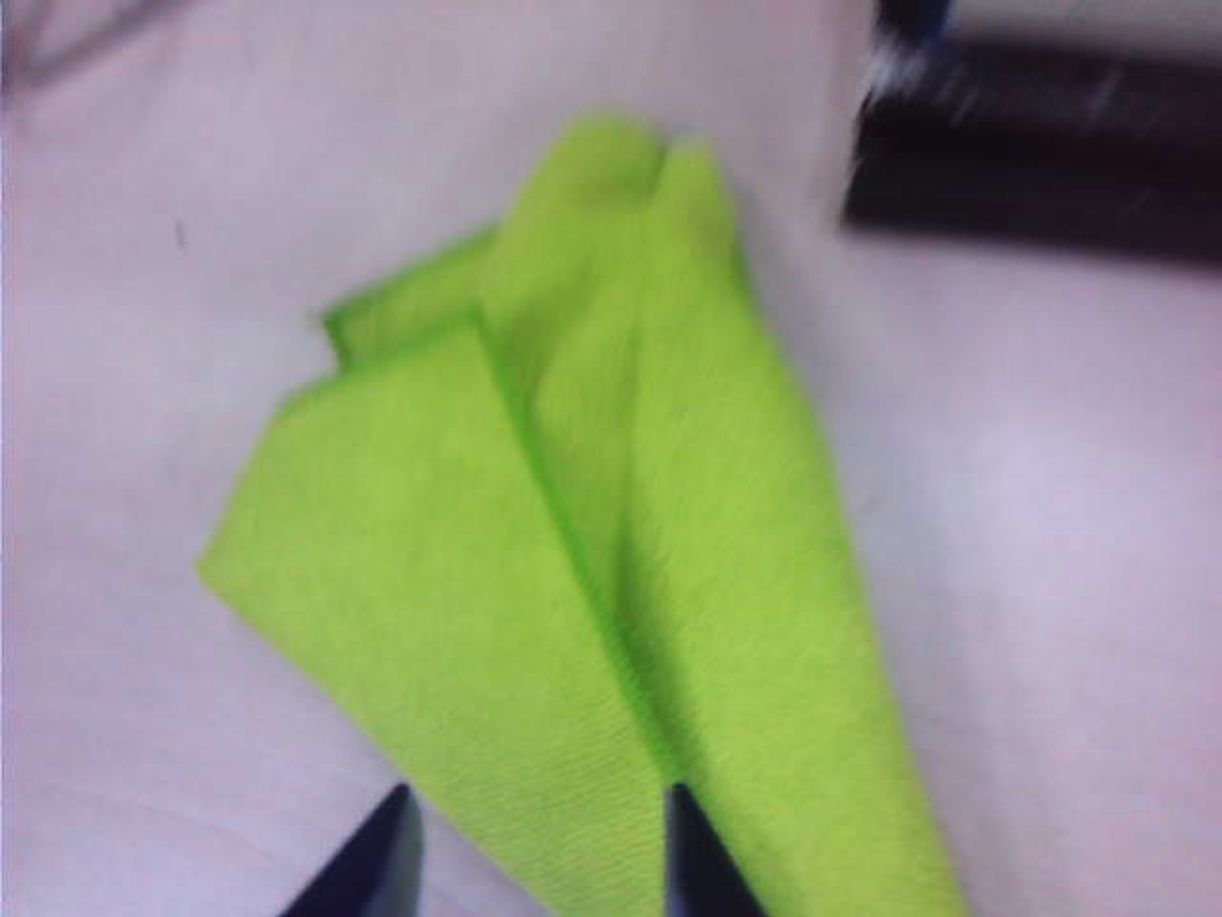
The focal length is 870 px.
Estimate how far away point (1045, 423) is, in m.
0.24
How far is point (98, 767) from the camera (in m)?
0.27
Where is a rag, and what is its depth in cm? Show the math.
Location: (575, 612)
Opposite edges: (298, 668), (842, 498)
Span in the image = √((842 - 298)² + (668 - 498)²) = 570 px
Actual span ≈ 15.3 cm
Distance from the camera = focal length · actual span / span in the image = 870 · 15.3 / 570 = 23.4 cm
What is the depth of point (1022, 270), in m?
0.25
